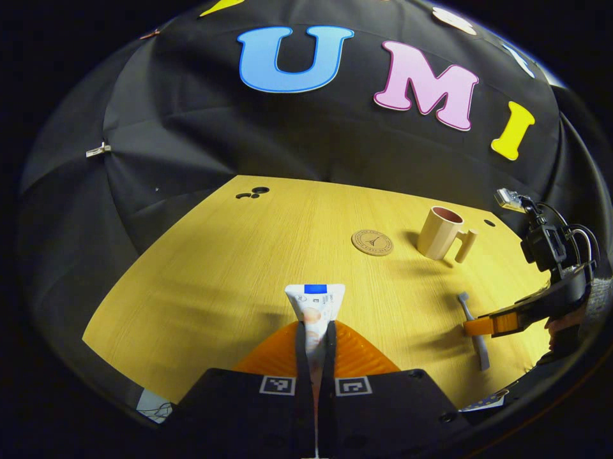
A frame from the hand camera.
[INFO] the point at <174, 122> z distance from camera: 47.7 centimeters
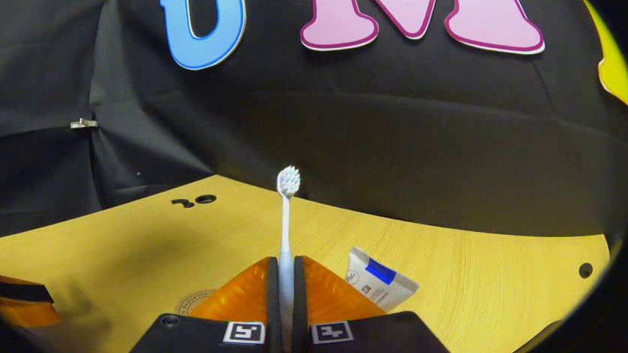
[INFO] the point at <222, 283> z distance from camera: 28.2 centimeters
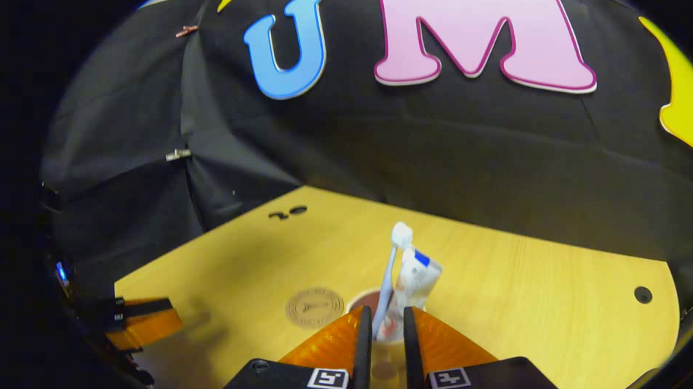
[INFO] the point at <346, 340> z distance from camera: 9.5 centimeters
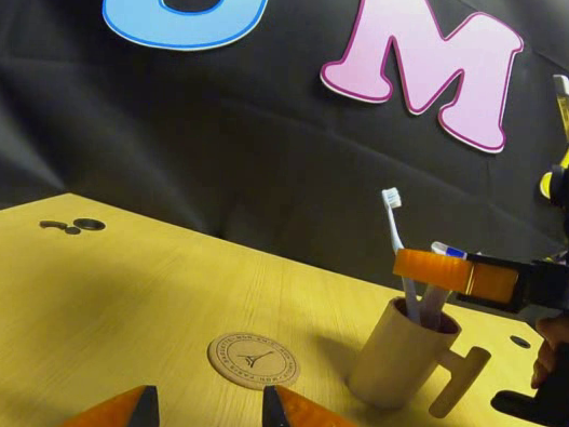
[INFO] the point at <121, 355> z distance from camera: 24.0 centimeters
